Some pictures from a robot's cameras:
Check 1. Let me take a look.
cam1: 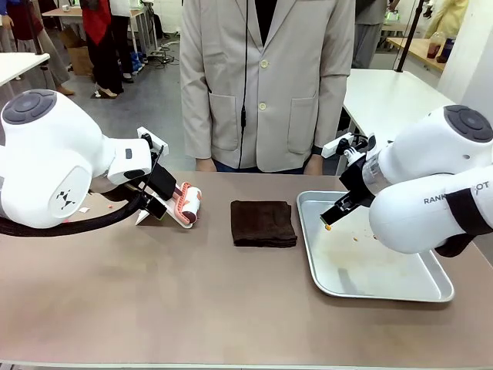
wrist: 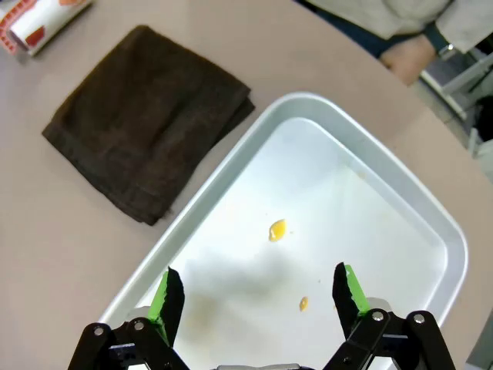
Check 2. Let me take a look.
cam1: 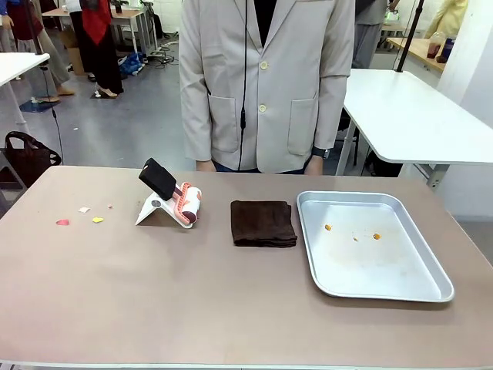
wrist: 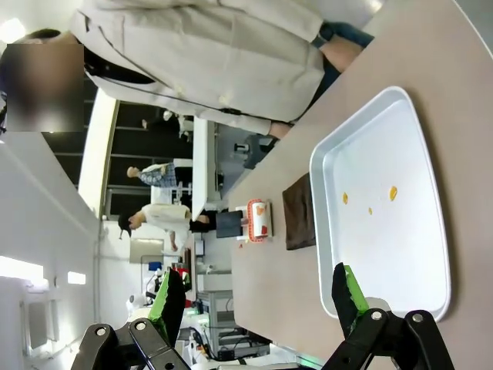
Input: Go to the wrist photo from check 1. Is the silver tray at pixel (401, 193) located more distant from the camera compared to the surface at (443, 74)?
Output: Nope
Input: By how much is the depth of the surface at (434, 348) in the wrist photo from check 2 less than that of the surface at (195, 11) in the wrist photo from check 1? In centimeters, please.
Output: 22.1 centimetres
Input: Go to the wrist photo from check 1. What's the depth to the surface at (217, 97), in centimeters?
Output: 25.9 centimetres
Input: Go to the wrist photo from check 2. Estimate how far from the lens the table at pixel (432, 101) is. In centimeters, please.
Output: 33.2 centimetres
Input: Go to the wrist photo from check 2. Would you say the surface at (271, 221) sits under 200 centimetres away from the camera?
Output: Yep
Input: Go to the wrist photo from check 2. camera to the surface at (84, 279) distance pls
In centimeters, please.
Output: 398.2 centimetres
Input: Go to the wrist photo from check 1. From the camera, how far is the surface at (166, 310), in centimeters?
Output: 11.5 centimetres
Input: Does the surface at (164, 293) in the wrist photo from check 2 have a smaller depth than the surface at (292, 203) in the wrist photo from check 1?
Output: Yep
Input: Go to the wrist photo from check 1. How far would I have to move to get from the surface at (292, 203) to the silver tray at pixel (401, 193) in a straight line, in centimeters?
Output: 13.0 centimetres
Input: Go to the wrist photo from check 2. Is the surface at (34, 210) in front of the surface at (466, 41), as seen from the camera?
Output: Nope
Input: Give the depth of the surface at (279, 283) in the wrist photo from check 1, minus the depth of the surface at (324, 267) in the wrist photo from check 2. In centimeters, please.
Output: -29.6 centimetres
